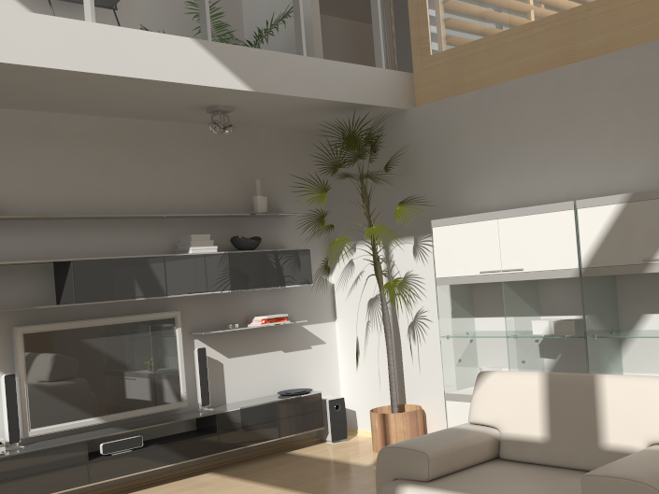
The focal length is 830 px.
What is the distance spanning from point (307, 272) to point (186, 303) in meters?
1.03

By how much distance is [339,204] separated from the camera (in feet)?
24.1

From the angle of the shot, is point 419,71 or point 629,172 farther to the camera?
point 419,71

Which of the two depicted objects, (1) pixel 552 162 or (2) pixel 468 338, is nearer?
(1) pixel 552 162

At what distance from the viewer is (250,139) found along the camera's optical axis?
7.00m

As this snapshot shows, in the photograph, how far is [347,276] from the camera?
7291 mm

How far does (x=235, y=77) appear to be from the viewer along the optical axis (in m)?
5.60

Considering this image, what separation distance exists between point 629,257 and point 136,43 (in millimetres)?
3224

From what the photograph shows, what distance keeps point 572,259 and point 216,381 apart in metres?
3.01

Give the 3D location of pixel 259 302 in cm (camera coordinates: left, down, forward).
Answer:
(58, 46, 692)

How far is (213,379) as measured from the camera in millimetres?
6578

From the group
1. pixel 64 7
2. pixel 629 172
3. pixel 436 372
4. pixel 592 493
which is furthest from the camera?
pixel 436 372

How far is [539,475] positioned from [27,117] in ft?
13.6

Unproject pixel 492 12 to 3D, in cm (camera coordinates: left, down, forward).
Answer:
(-120, -173, 612)

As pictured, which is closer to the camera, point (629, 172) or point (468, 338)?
point (629, 172)

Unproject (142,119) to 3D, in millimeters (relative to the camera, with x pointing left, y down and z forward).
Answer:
(1398, -959, 6351)

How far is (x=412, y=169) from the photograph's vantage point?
6.64 metres

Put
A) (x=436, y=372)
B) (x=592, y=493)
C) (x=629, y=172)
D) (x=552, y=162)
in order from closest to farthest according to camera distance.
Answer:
(x=592, y=493) → (x=629, y=172) → (x=552, y=162) → (x=436, y=372)

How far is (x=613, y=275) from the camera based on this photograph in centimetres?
527

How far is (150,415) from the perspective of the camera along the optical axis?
6208mm

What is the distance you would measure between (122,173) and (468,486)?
12.2ft

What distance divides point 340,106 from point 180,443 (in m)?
2.77

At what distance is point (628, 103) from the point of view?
17.0ft
